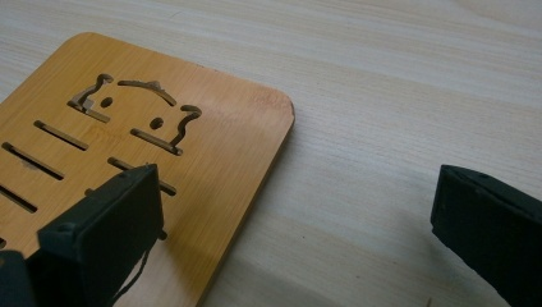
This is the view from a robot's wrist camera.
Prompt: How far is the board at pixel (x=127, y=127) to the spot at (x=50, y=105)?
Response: around 4.8 centimeters

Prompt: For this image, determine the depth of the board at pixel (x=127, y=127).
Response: around 12.9 centimeters

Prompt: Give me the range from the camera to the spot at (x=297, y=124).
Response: around 12.9 centimeters

